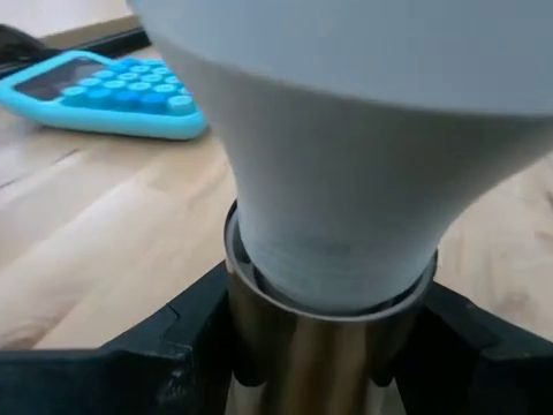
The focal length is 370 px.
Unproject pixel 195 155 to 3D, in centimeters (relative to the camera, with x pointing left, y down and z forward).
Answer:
(5.3, -3.4, 24.4)

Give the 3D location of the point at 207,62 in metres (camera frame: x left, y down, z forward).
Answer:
(0.008, -0.016, 0.042)

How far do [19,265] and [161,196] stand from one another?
7.3 cm

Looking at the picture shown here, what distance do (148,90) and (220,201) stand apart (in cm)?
11.1

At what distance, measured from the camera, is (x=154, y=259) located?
0.17m

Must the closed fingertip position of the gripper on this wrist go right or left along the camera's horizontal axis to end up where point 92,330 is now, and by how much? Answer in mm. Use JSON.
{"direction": "left", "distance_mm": 80}

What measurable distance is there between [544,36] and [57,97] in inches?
11.54

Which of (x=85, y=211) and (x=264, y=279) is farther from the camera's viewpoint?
(x=85, y=211)

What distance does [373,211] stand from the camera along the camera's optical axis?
51 mm

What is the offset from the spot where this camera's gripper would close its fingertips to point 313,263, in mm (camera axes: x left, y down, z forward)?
(5, -11, -48)

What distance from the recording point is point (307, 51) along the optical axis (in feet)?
0.13

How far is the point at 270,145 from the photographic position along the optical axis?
0.155ft

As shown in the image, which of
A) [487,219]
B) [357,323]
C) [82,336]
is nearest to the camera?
[357,323]

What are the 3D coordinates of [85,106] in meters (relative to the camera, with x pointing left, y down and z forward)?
(0.129, -0.068, 0.253)

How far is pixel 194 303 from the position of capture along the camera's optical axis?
7.3cm

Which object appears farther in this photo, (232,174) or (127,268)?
(232,174)

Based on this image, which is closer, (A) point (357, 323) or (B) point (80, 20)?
(A) point (357, 323)

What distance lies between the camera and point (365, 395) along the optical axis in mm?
79

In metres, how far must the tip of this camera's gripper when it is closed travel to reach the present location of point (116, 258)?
0.10

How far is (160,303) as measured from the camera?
5.87 inches

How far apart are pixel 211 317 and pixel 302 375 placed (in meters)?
0.02

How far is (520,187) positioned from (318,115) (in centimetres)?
22.4

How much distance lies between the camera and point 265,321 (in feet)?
0.23

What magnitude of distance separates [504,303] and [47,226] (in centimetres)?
21.3

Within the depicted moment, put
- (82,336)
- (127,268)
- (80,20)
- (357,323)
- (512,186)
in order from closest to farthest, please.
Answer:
(357,323) < (82,336) < (127,268) < (512,186) < (80,20)

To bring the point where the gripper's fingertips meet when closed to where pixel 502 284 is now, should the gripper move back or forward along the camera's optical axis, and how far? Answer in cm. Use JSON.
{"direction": "forward", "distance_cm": 4.8}

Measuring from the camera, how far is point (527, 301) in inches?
5.89
